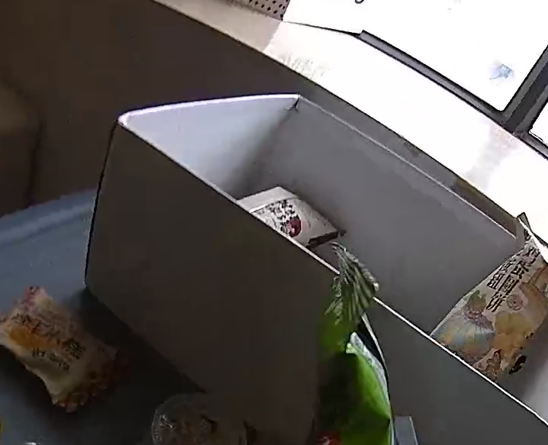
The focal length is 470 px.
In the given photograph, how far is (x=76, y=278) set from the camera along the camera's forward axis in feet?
0.995

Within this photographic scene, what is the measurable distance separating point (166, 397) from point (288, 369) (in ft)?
0.261

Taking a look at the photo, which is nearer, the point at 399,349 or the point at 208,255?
the point at 399,349

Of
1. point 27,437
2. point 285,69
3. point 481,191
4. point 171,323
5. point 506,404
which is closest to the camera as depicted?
point 506,404

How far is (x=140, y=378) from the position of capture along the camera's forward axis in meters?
0.257

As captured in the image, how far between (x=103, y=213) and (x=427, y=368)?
0.653 feet

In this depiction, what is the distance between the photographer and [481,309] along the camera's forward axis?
0.294 metres

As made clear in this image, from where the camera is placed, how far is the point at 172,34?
0.520 metres

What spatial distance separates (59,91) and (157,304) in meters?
0.562

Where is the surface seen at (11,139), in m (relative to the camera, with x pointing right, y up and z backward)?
(-0.440, 0.155, -0.689)

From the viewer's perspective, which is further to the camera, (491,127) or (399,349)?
(491,127)

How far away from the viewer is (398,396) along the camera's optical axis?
198 mm

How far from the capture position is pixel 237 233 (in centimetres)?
21.9

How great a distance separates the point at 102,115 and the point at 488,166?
0.500 meters

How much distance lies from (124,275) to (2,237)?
0.392 ft

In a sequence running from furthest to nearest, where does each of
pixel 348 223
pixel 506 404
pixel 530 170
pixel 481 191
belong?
pixel 530 170
pixel 348 223
pixel 481 191
pixel 506 404

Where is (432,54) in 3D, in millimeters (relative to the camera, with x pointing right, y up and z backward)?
(317, 370, -918)

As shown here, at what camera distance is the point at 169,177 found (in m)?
0.232

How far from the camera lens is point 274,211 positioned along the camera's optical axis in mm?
356

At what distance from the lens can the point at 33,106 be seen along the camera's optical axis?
0.735 meters

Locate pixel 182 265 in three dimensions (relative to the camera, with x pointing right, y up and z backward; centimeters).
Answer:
(-4.9, -2.1, -24.4)

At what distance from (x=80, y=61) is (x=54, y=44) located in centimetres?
9.4

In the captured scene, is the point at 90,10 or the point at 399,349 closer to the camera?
the point at 399,349
